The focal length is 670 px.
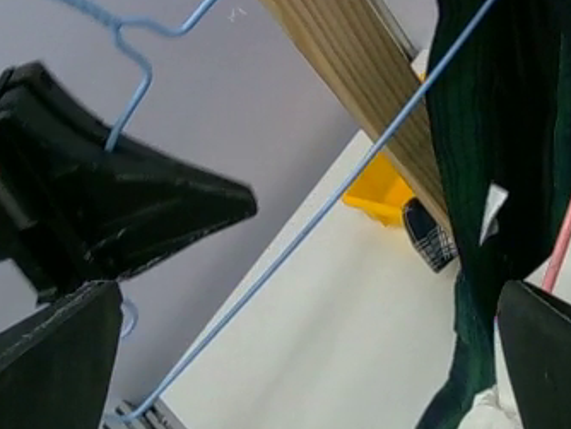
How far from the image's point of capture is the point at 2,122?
275mm

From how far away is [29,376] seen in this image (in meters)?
0.103

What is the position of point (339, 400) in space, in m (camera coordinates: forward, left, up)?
(0.800, -0.065, -0.222)

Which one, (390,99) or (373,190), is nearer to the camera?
(390,99)

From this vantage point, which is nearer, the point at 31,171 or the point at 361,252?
the point at 31,171

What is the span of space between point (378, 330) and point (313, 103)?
1.361 ft

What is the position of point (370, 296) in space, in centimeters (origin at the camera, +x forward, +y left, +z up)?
(87.0, -11.1, -10.6)

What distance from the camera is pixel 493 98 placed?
365 millimetres

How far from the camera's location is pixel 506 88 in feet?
1.196

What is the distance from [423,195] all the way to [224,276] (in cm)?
65.4

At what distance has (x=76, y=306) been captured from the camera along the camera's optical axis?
0.123 m

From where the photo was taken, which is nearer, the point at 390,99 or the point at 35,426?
the point at 35,426

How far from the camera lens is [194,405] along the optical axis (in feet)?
3.093

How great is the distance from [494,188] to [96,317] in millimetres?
291

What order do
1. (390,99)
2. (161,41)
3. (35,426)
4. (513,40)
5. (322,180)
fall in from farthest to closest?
(322,180) → (161,41) → (390,99) → (513,40) → (35,426)

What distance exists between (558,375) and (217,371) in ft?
2.873

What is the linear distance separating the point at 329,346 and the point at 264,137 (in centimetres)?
35.2

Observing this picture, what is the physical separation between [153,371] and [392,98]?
76.3cm

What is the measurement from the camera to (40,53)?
829mm

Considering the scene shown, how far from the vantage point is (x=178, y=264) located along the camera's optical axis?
1.024 meters

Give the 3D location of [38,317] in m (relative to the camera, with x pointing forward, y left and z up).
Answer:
(0.115, 0.042, -0.017)

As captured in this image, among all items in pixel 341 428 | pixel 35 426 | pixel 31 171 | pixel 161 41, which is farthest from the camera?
pixel 161 41

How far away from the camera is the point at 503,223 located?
382mm
